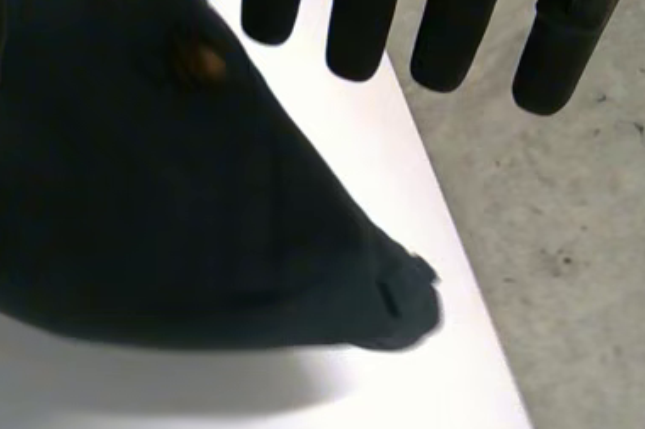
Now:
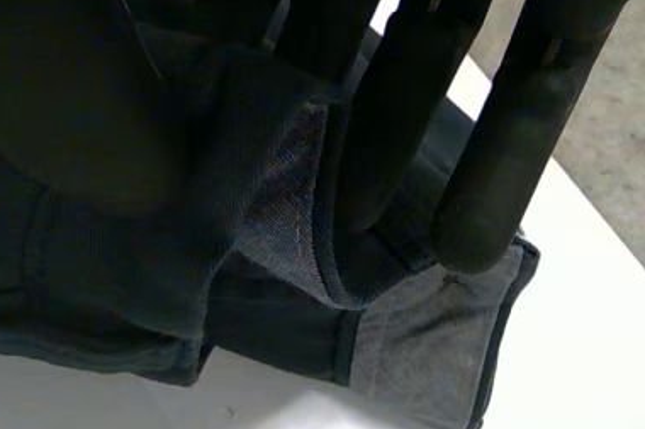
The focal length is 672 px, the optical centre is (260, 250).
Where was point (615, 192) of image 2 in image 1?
[512, 303]
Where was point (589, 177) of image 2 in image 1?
[492, 280]
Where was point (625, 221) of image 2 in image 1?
[513, 335]
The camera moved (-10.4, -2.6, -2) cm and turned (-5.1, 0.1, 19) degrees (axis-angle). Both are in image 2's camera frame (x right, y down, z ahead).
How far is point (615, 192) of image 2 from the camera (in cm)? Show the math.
Same point in image 1: (512, 303)
Lens distortion: small
With the camera's turn undone = (512, 303) rotated by (5.1, -0.1, -19) degrees = (505, 159)
Shift in x = 505 - 615 = -110 px
Pixels from centre = 505 - 260 = 245 px
Depth = (focal length * move right - pixels from centre * move ahead) / shift = (672 * (-10.4) - 245 * (-2)) / (-110) = (-6988.8 - (-490)) / (-110) = -6498.8 / (-110) = 59.1 cm
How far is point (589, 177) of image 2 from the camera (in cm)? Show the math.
Same point in image 1: (492, 280)
Lens distortion: small
With the camera's turn undone = (492, 280) rotated by (5.1, -0.1, -19) degrees = (479, 144)
Shift in x = 479 - 589 = -110 px
Pixels from centre = 479 - 260 = 219 px
Depth = (focal length * move right - pixels from centre * move ahead) / shift = (672 * (-10.4) - 219 * (-2)) / (-110) = (-6988.8 - (-438)) / (-110) = -6550.8 / (-110) = 59.6 cm
